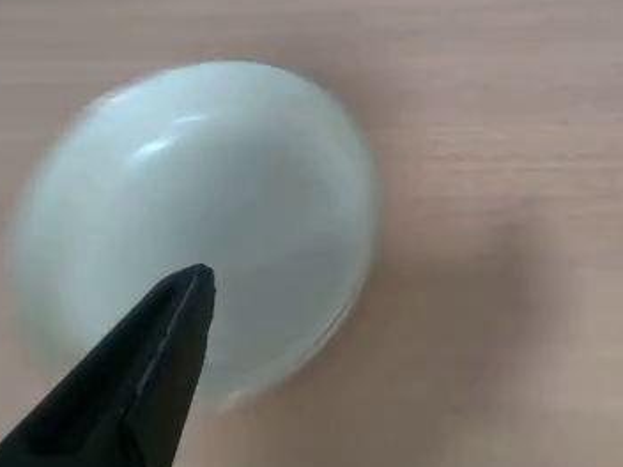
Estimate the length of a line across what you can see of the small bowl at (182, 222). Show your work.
Real size ≈ 14.6 cm
Endpoints: (26, 186), (367, 266)
Size in the image = √((367 − 26)² + (266 − 186)²) = 350 px
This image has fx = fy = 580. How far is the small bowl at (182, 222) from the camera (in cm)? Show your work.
Depth = focal length × real size / size in the image = 580 × 14.6 / 350 = 24.2 cm
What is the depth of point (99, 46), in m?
0.289
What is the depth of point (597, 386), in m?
0.195
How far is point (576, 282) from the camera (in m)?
0.210
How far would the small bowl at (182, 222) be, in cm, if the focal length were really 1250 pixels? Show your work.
Depth = focal length × real size / size in the image = 1250 × 14.6 / 350 = 52.1 cm
